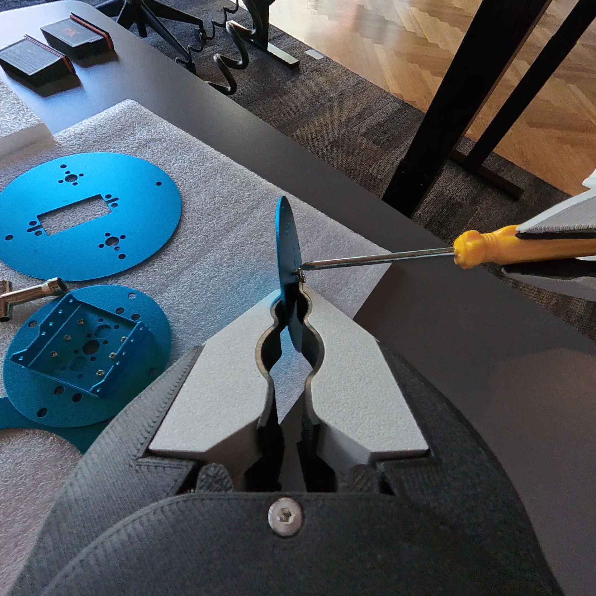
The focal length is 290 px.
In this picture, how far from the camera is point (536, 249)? 12.7 centimetres
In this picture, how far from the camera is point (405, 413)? 7.1 centimetres
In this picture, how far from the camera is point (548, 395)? 18.1 centimetres
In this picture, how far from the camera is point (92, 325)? 15.8 centimetres
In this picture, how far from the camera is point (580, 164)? 167.5 centimetres
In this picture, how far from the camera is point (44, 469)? 12.7 centimetres
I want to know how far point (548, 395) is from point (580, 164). 220.0 centimetres
